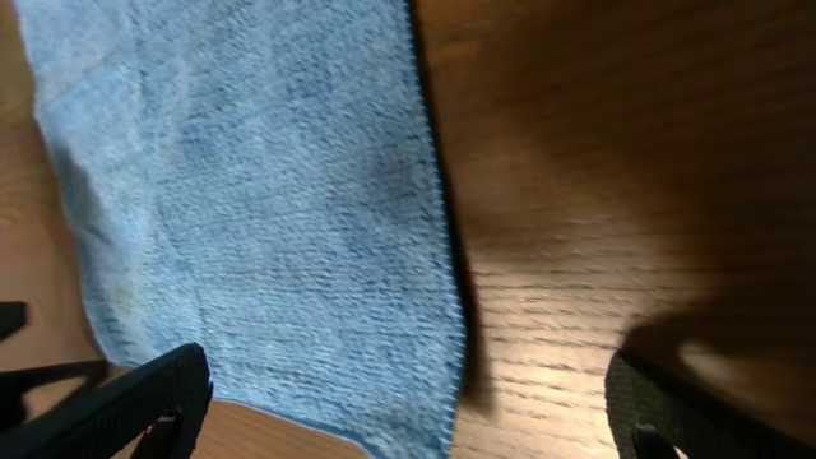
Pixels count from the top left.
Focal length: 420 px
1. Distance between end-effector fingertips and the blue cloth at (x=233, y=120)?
About 120 millimeters.
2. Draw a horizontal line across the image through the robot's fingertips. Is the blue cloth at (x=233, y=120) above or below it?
Above.
